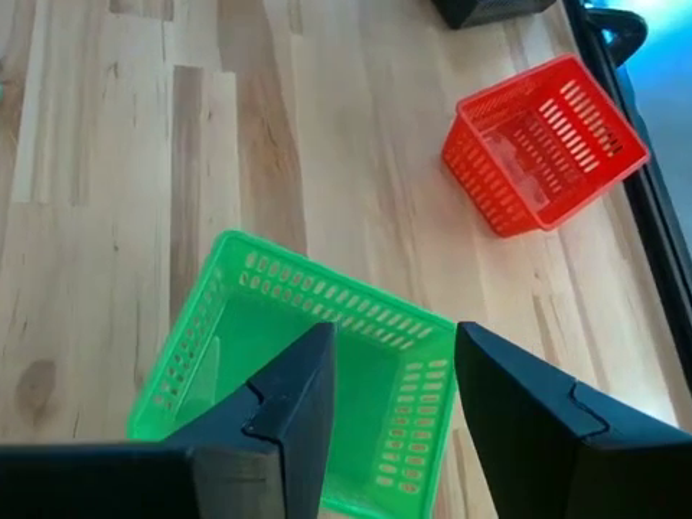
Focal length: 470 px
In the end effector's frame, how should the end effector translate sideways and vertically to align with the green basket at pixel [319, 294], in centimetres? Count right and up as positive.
[-3.3, -6.1]

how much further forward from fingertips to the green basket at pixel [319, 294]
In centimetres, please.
15.8

